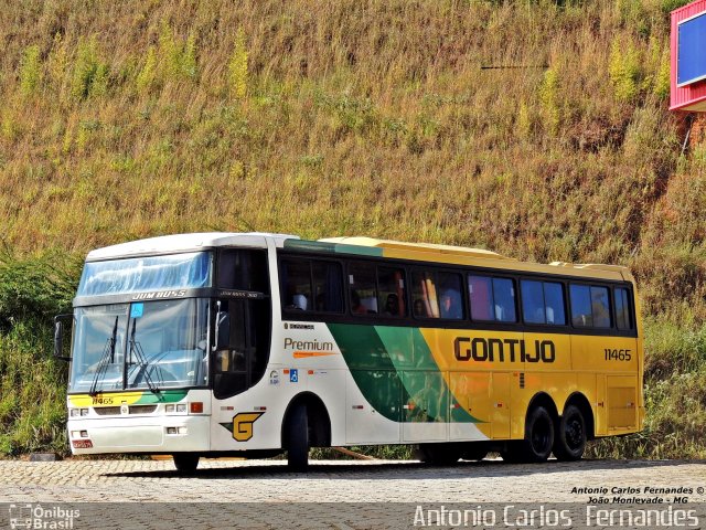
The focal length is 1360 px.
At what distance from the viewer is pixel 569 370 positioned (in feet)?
83.0

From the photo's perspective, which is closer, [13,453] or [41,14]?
[13,453]

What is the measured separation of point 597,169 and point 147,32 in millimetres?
20691

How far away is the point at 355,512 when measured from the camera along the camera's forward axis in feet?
40.5

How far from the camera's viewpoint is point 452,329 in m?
22.8

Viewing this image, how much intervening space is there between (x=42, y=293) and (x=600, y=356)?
35.9ft

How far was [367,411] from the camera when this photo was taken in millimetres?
20969

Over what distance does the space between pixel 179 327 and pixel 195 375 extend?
0.79 metres

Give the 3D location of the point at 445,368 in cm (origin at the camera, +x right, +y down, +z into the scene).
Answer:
(152, 170, 2247)

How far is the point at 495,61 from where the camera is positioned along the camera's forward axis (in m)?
53.6

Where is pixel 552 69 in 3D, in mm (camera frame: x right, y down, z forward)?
(7556, -7430, 51719)

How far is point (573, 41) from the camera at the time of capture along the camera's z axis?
178ft

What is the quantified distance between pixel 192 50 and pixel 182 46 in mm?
739

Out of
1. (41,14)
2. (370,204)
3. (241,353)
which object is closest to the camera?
(241,353)

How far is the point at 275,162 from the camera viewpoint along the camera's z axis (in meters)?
47.9

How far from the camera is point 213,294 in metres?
19.0

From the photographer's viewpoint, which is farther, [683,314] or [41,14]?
[41,14]

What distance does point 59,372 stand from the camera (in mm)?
26312

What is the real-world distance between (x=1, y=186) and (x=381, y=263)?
28693 mm

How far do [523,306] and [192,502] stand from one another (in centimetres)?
1184

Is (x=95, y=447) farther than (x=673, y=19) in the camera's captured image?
No

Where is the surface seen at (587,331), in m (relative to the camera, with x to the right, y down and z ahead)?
(4.44, 1.27, 25.84)

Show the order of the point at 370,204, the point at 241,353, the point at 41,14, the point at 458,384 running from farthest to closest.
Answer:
the point at 41,14 → the point at 370,204 → the point at 458,384 → the point at 241,353
